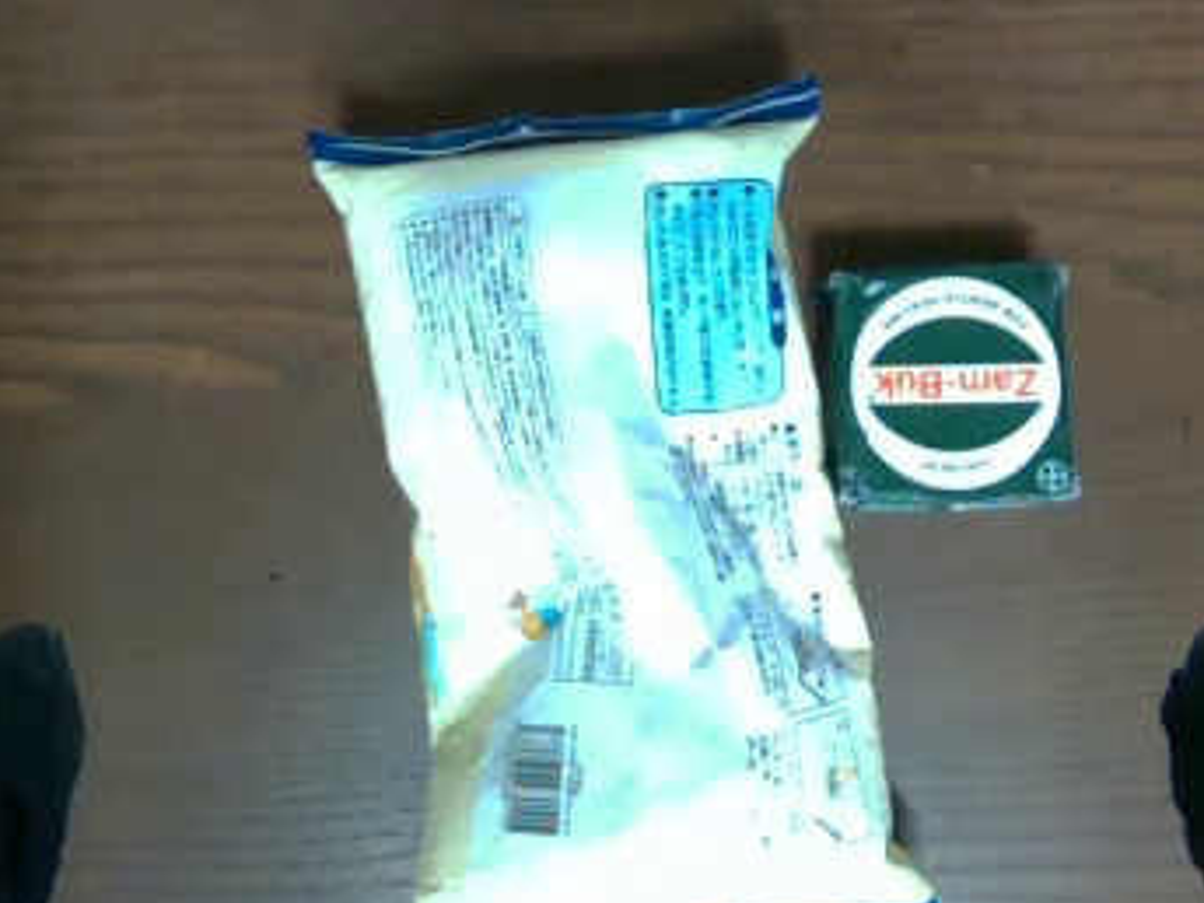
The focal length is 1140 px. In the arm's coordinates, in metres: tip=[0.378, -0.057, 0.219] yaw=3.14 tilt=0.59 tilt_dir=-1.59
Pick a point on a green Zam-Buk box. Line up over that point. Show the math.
Green Zam-Buk box: at (950, 362)
Spot straight below the gripper: (597, 531)
Offset right in the picture ≈ 0.092 m
Offset up in the picture ≈ 0.043 m
Picture right, in the arm's axes = (cos(yaw), sin(yaw)) = (cos(3.14), sin(3.14)) = (-1.000, 0.002)
Picture up, in the arm's axes = (-sin(yaw), cos(yaw)) = (-0.002, -1.000)
Move = offset right × picture right + offset up × picture up = 0.092 × (-1.000, 0.002) + 0.043 × (-0.002, -1.000) = (-0.092, -0.043) m
New position = tip + move = (0.378, -0.057) + (-0.092, -0.043) = (0.286, -0.100) m
Length of the move = √((-0.092)² + (-0.043)²) = 0.102 m
Lined up already (within 0.02 m)? 0.102 ≥ 0.02, so no
